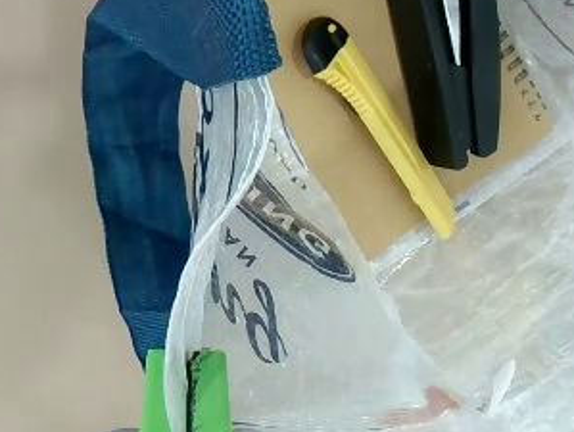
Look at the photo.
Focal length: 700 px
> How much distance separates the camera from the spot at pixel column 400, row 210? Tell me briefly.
Close to 13.4 in.
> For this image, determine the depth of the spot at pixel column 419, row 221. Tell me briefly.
Estimated at 13.6 in.
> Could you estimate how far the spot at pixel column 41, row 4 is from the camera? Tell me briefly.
Approximately 13.1 in.
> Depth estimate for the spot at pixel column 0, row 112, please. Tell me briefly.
Roughly 13.2 in from the viewpoint.
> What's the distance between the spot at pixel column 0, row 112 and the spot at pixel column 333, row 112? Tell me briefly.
approx 6.7 in
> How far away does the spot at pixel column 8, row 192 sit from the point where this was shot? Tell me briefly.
Roughly 13.5 in.
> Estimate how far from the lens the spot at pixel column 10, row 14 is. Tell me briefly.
Looks like 12.9 in.
